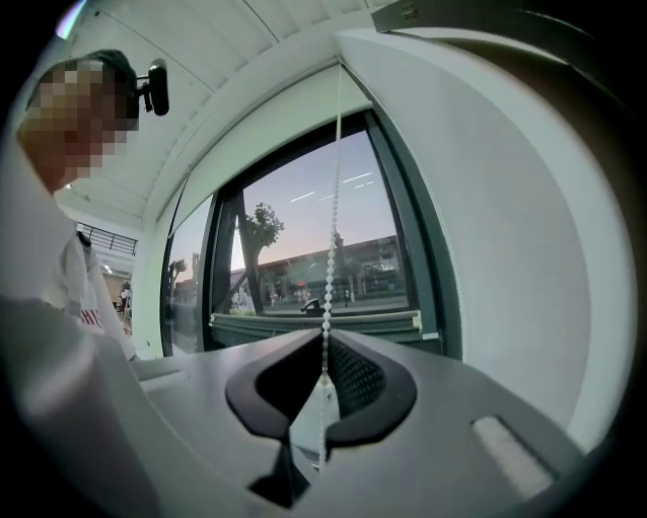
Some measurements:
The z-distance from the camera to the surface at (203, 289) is 59.2 centimetres.
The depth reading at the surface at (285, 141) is 54.9 centimetres.
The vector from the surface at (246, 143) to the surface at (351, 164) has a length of 60.4 centimetres.
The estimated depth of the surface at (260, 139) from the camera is 59.8 centimetres.
